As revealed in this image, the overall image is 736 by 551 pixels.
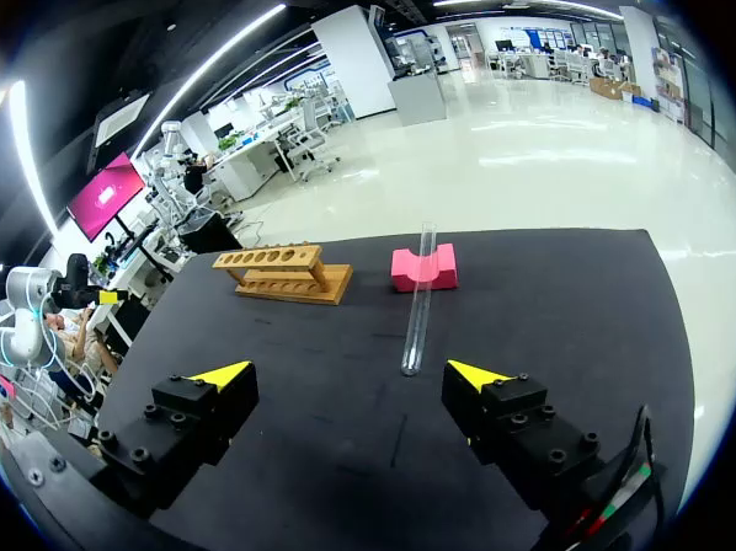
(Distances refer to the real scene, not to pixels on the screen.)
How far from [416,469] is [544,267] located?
0.925ft

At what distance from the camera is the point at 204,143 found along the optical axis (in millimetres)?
5001

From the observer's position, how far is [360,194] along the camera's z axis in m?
2.359

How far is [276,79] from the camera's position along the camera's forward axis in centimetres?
486.6

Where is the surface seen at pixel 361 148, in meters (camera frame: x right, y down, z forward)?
(-0.082, -1.782, 3.337)

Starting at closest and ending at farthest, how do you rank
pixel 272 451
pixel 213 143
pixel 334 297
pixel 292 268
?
pixel 272 451, pixel 292 268, pixel 334 297, pixel 213 143

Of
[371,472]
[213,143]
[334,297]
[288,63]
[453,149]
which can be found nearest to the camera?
[371,472]

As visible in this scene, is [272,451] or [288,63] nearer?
[272,451]

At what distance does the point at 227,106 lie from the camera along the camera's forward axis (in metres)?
4.843

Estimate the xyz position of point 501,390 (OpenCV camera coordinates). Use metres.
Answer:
(0.043, 0.037, 0.070)

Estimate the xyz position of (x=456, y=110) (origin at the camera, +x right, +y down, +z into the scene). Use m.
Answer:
(1.424, -2.623, 3.361)

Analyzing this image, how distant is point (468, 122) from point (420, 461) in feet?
12.210

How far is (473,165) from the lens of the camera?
2091mm

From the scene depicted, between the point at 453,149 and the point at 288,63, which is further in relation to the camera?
the point at 288,63

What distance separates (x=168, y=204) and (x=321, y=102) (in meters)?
3.708

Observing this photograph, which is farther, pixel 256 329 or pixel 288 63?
pixel 288 63

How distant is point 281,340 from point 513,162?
2.405m

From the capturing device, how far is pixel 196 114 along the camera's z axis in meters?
4.539

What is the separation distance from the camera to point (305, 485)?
201mm

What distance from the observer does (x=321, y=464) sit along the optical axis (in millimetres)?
216

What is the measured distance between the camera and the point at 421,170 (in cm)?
232.2

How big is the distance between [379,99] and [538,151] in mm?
3528

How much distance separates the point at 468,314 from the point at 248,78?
7173 mm
